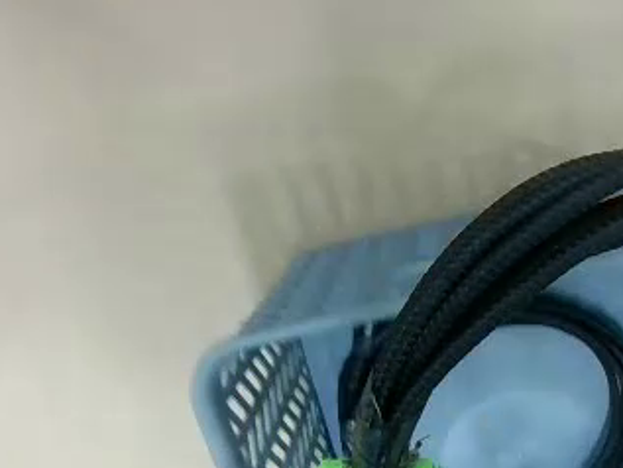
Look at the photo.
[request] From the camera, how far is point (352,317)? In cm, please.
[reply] 22.7 centimetres
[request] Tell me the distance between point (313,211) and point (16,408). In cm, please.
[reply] 22.2 centimetres
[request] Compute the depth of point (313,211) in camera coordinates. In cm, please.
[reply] 34.5 centimetres
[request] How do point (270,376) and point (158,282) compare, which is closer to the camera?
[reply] Point (270,376)
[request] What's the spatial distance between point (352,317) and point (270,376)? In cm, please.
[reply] 9.0 centimetres
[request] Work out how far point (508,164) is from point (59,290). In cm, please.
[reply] 24.3 centimetres
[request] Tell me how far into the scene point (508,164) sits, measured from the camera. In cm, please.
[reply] 32.6 centimetres
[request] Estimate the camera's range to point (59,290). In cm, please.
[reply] 37.3 centimetres
